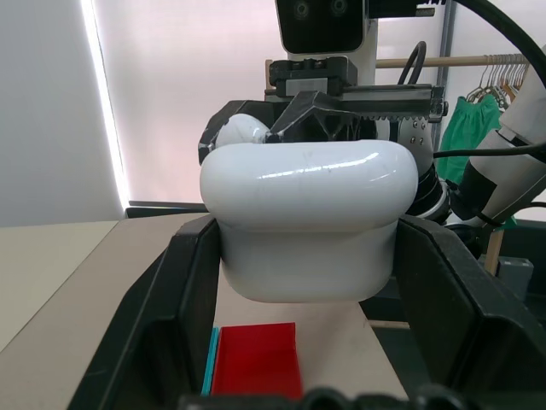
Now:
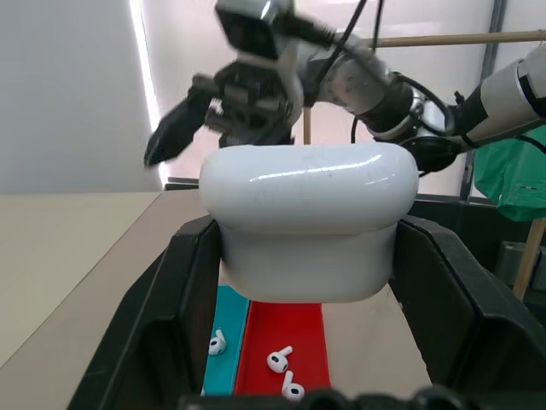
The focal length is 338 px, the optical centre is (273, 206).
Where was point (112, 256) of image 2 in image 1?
[66, 291]
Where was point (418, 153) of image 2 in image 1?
hidden
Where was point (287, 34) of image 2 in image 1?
moved
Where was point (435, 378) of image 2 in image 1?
on the gripper
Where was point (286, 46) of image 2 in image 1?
moved
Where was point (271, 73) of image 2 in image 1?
moved
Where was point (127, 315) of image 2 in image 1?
on the gripper
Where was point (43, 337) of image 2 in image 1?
out of view
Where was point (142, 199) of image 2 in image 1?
[100, 226]
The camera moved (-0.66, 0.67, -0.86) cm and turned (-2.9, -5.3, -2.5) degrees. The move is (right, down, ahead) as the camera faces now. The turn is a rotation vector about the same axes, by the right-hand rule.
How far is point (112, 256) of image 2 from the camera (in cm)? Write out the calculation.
In image 1: (66, 291)
Lens distortion: small
Corrected for the turn = (66, 291) rotated by (2.9, 5.3, 2.5) degrees = (106, 261)
Shift in x = 106 - 112 = -6 px, too small to triangulate
Depth by eye ≈ 47.7 cm
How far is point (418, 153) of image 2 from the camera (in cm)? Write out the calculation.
In image 1: hidden, so can't triangulate
Depth by eye ≈ 35.8 cm
